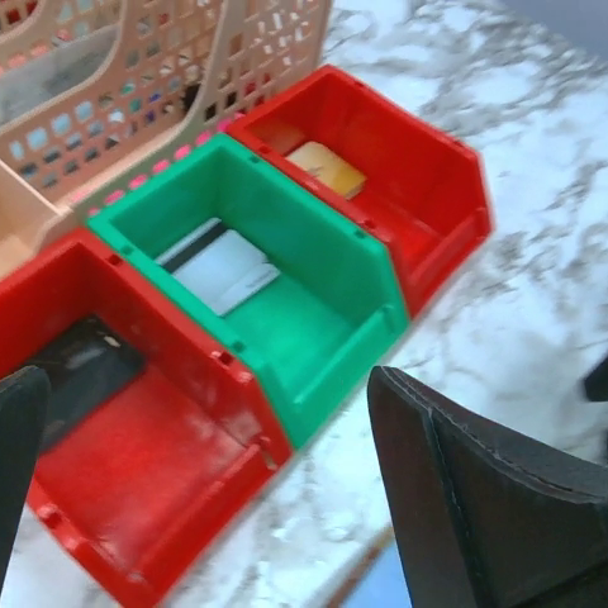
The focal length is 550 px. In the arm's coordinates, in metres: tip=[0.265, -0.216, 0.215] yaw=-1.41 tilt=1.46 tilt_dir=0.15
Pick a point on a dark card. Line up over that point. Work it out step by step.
Dark card: pixel (80, 367)
Spot straight below the gripper: (196, 519)
Offset right in the image ≈ -0.077 m
Offset up in the image ≈ 0.101 m
Image right, in the arm's axes = (cos(yaw), sin(yaw)) = (cos(-1.41), sin(-1.41)) = (0.160, -0.987)
Image up, in the arm's axes = (-sin(yaw), cos(yaw)) = (0.987, 0.160)
Move = offset right · image right + offset up · image up = -0.077 · (0.160, -0.987) + 0.101 · (0.987, 0.160) = (0.087, 0.092) m
Goal = tip + move = (0.265, -0.216) + (0.087, 0.092) = (0.352, -0.124) m
Distance to move = √(0.087² + 0.092²) = 0.127 m
Lined up already (within 0.02 m)? 0.127 ≥ 0.02, so no
